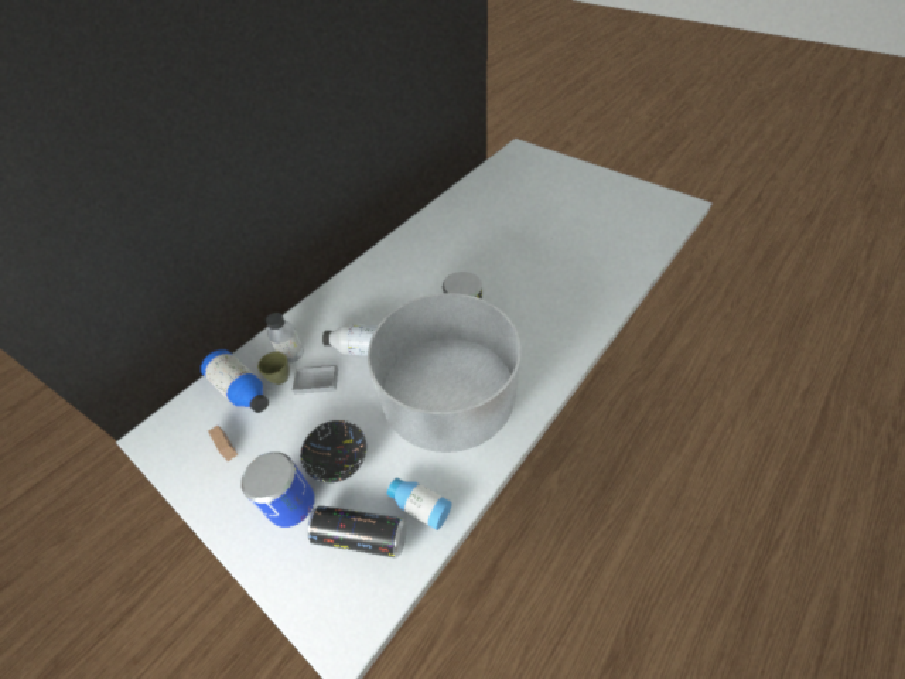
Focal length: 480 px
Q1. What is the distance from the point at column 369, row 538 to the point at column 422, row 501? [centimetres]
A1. 9

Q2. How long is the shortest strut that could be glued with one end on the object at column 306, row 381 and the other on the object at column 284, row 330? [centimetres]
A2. 3

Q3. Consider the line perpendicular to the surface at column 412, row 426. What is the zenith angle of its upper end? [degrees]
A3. 89

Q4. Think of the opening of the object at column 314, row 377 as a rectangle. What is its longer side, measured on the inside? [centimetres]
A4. 7

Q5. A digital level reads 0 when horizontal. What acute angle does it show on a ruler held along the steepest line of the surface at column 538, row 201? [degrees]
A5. 0

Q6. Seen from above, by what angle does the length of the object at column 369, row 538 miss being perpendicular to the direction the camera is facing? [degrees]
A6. 10

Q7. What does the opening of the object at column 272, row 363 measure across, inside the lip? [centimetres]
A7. 5

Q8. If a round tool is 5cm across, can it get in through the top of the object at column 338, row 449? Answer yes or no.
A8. Yes

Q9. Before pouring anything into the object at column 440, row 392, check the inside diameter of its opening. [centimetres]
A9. 24

